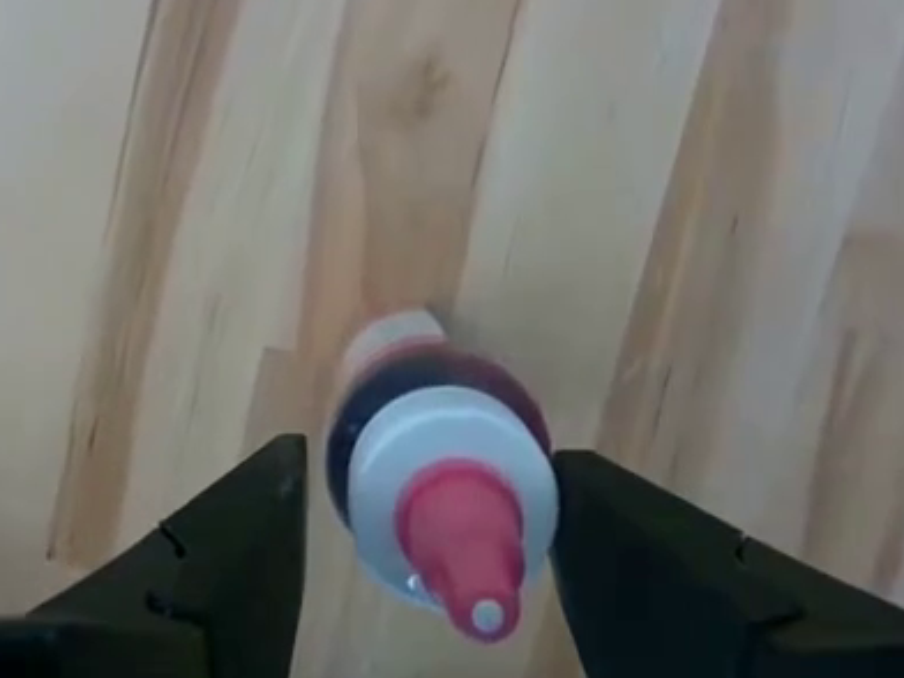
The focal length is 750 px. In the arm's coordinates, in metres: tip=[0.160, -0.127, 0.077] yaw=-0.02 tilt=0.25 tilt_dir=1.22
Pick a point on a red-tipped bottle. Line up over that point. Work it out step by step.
Red-tipped bottle: at (448, 480)
Spot straight below the gripper: (433, 471)
Error right in the picture ~ -0.002 m
Error up in the picture ~ 0.005 m
Picture right, in the arm's axes = (cos(yaw), sin(yaw)) = (cos(-0.02), sin(-0.02)) = (1.000, -0.020)
Picture up, in the arm's axes = (-sin(yaw), cos(yaw)) = (0.020, 1.000)
Move = error right * picture right + error up * picture up = -0.002 * (1.000, -0.020) + 0.005 * (0.020, 1.000) = (-0.002, 0.005) m
Target = tip + move = (0.160, -0.127) + (-0.002, 0.005) = (0.158, -0.122) m
Length of the move = sqrt((-0.002)**2 + 0.005**2) = 0.005 m
Lined up before the move (within 0.02 m)? 0.005 < 0.02, so yes
